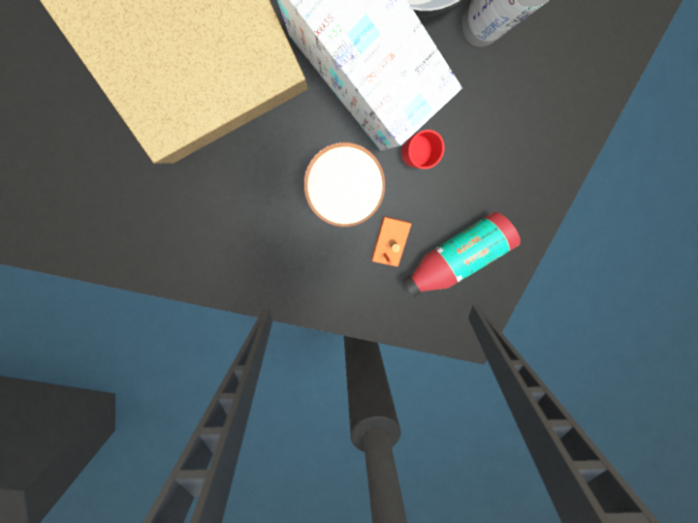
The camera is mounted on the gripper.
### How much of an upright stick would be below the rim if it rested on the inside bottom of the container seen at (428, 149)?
0.037 m

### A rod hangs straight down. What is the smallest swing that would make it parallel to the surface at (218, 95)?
90 deg

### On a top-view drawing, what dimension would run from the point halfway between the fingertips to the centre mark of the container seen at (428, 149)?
0.116 m

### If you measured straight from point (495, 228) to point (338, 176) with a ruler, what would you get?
0.214 m

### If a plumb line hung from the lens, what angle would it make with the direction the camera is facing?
20 deg

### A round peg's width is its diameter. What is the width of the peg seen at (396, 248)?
0.010 m

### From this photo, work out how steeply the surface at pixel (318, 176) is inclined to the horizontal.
0 deg

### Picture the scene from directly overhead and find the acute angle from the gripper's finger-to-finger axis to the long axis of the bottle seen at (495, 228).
34 deg

